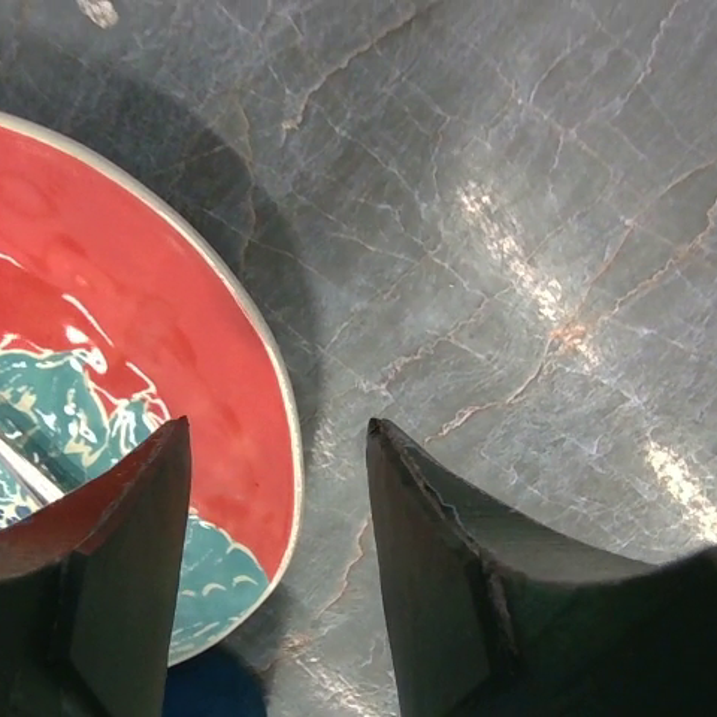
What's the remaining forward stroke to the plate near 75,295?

approx. 4.8 centimeters

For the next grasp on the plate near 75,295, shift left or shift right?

left

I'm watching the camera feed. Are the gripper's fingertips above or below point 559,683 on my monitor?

above

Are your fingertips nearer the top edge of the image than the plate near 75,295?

no

